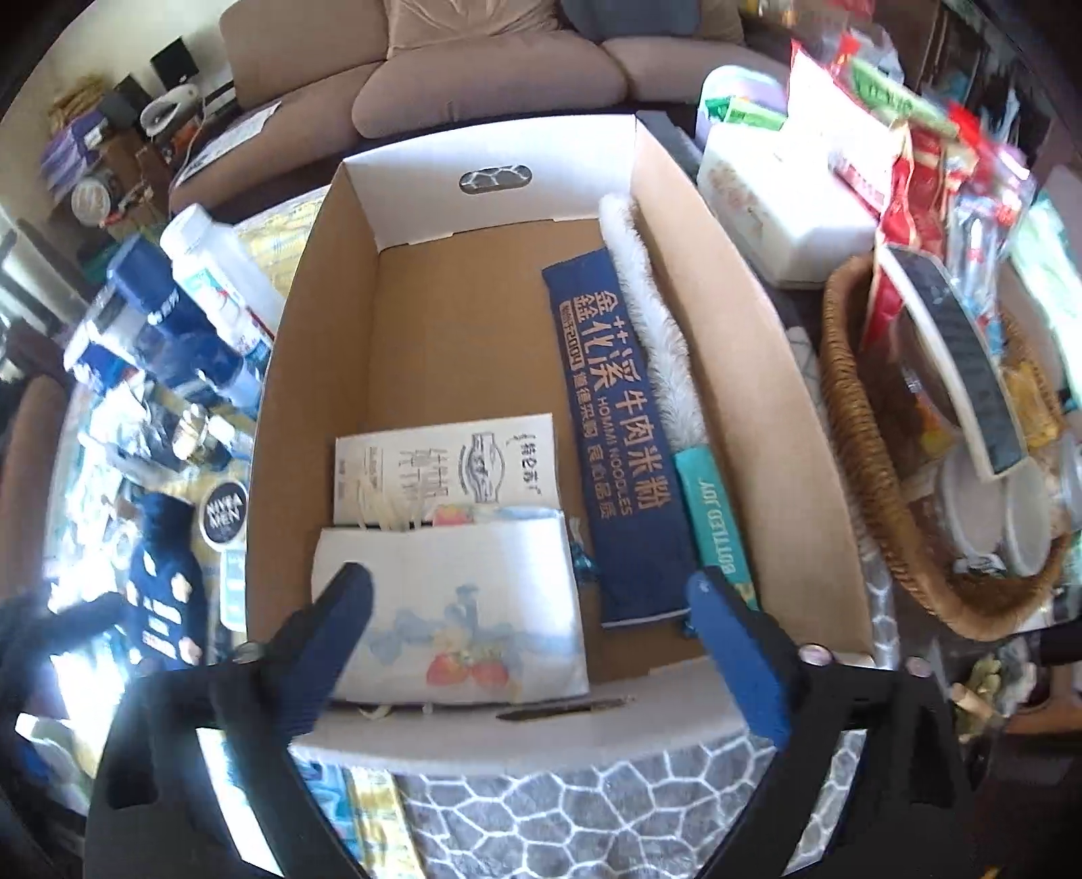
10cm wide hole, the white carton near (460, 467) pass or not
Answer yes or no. Yes
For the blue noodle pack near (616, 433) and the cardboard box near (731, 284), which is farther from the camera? blue noodle pack
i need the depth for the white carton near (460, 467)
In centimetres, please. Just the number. 22.0
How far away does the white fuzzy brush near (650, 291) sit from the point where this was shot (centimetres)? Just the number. 27.2
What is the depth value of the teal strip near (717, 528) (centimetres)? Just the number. 21.9
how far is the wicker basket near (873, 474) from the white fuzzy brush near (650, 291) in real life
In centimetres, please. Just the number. 19.1
